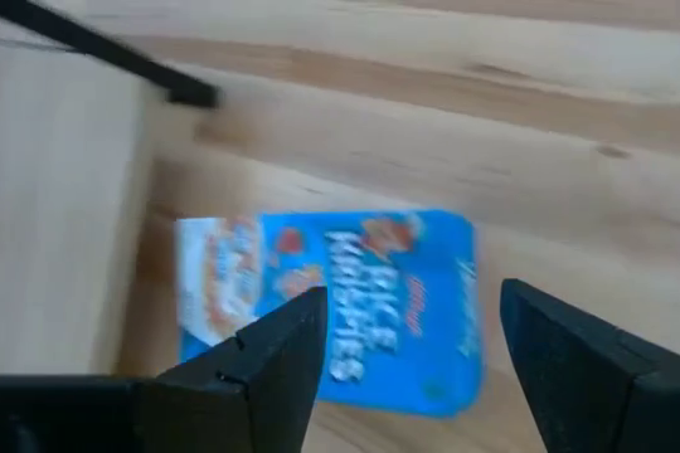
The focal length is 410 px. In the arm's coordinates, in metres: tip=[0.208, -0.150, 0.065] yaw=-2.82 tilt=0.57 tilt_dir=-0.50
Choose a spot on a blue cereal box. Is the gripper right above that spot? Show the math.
Blue cereal box: pixel (391, 258)
Where the gripper would land: (450, 284)
Gap right in the image: about -0.022 m
Gap up in the image: about 0.009 m
Image right, in the arm's axes = (cos(yaw), sin(yaw)) = (cos(-2.82), sin(-2.82)) = (-0.949, -0.316)
Image up, in the arm's axes = (-sin(yaw), cos(yaw)) = (0.316, -0.949)
Move = gap right * image right + gap up * image up = -0.022 * (-0.949, -0.316) + 0.009 * (0.316, -0.949) = (0.024, -0.002) m
Target = tip + move = (0.208, -0.150) + (0.024, -0.002) = (0.232, -0.152) m
Distance to move = sqrt(0.024^2 + (-0.002)^2) = 0.024 m
Lined up (within 0.02 m)? 0.024 >= 0.02, so no
